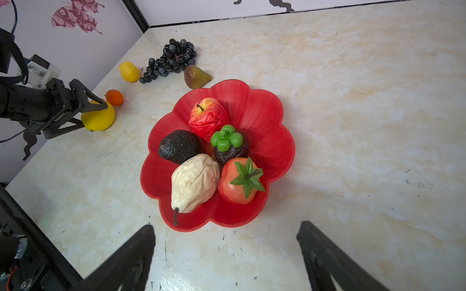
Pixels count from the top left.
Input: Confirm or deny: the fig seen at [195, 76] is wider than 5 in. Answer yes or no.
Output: No.
